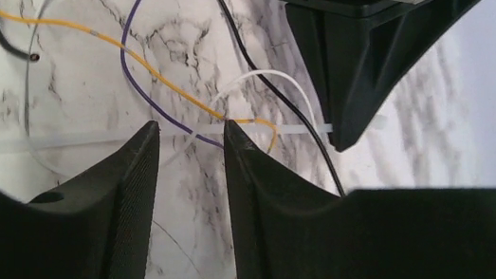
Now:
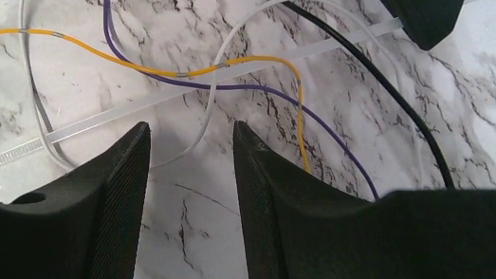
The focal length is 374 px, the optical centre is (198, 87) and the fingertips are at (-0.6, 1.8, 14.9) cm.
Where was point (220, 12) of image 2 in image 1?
[214, 79]
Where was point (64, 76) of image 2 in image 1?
[84, 85]
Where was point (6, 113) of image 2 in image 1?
[18, 102]
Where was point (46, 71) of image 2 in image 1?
[69, 75]
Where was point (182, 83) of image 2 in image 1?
[176, 123]
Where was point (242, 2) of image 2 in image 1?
[230, 77]
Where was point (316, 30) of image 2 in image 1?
[269, 118]
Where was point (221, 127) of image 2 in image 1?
[193, 175]
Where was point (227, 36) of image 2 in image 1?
[215, 97]
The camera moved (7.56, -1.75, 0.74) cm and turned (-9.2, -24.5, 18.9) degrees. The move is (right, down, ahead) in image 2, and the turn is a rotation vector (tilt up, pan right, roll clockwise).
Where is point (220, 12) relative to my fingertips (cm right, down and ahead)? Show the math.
Same point in image 1: (214, 79)
Lens distortion: small
With the camera's turn undone = (214, 79) rotated by (9.2, 24.5, -18.9) degrees = (372, -21)
Shift in x = 372 - 220 = 152 px
Pixels from centre = 372 - 198 = 174 px
Depth = (focal length · move right - pixels from centre · move ahead) / shift = (374 · 7.56 - 174 · 0.74) / 152 = (2827.44 - 128.76) / 152 = 2698.68 / 152 = 17.8 cm
Right of the camera = (x - centre x) · depth / focal length = (220 - 198) · 17.8 / 374 = 1.0 cm
Down from the camera = (y - centre y) · depth / focal length = (12 - 87) · 17.8 / 374 = -3.6 cm
From the fingertips = (right, down, depth) - fingertips = (1.0, -3.6, 17.8) - (-0.6, 1.8, 14.9) = (1.6, -5.4, 2.9) cm
Between the fingers? no
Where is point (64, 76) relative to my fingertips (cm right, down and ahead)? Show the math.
Same point in image 1: (84, 85)
Lens distortion: small
With the camera's turn undone = (84, 85) rotated by (9.2, 24.5, -18.9) degrees = (240, 36)
Shift in x = 240 - 64 = 176 px
Pixels from centre = 240 - 198 = 42 px
Depth = (focal length · move right - pixels from centre · move ahead) / shift = (374 · 7.56 - 42 · 0.74) / 176 = (2827.44 - 31.08) / 176 = 2796.36 / 176 = 15.9 cm
Right of the camera = (x - centre x) · depth / focal length = (64 - 198) · 15.9 / 374 = -5.7 cm
Down from the camera = (y - centre y) · depth / focal length = (76 - 87) · 15.9 / 374 = -0.5 cm
From the fingertips = (right, down, depth) - fingertips = (-5.7, -0.5, 15.9) - (-0.6, 1.8, 14.9) = (-5.1, -2.3, 1.0) cm
Between the fingers? no
